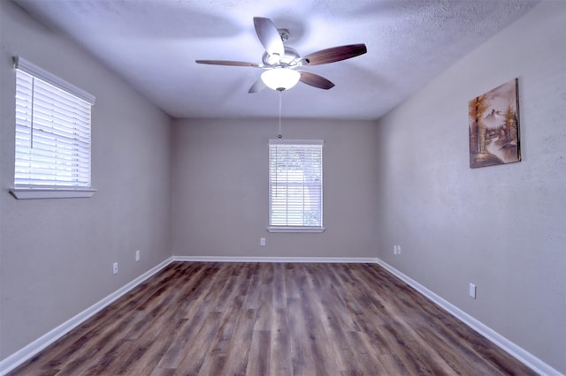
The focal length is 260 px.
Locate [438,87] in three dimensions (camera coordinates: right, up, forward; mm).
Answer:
(1724, 1115, 2879)

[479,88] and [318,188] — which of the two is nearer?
[479,88]

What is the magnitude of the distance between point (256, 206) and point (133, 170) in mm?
1969

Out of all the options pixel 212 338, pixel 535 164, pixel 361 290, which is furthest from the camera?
pixel 361 290

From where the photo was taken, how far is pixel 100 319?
2432mm

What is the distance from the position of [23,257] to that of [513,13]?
394cm

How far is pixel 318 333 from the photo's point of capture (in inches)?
87.2

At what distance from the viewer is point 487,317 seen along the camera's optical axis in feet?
7.16

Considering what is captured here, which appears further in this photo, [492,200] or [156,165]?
[156,165]

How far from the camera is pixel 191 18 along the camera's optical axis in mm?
1954

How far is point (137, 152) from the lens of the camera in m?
3.38

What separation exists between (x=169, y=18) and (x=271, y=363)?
2.64 metres

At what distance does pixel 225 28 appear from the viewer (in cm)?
206

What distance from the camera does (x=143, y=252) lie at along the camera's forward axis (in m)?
3.54

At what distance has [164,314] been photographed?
8.32 feet

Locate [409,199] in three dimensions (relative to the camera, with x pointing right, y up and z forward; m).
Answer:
(1.72, -0.16, 3.53)

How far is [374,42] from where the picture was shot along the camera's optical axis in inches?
88.7

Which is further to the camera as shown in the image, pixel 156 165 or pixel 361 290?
pixel 156 165

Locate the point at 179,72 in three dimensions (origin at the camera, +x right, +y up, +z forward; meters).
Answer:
(-1.12, 1.24, 2.79)

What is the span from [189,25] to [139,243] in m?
2.72

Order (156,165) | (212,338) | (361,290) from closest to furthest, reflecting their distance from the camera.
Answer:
(212,338) < (361,290) < (156,165)

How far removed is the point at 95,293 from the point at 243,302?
1469 mm

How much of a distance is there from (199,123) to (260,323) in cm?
347
